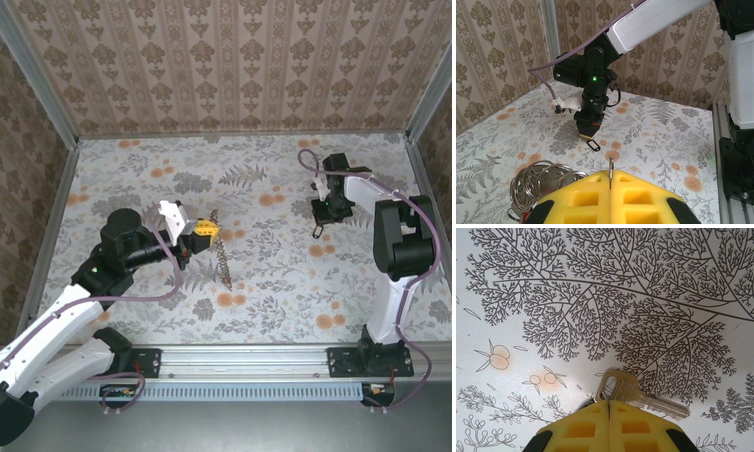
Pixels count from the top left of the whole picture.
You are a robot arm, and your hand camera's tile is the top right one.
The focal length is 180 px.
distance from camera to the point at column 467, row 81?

Looks like 56.3 cm.

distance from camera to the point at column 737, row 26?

Looks like 27.0 cm.

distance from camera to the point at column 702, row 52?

Looks like 62.9 cm.

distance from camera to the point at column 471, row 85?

Looks like 57.7 cm.

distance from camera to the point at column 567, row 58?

Looks like 40.6 cm.

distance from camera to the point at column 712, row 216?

Looks like 35.8 cm.

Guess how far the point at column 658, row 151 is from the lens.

Estimated at 49.8 cm.

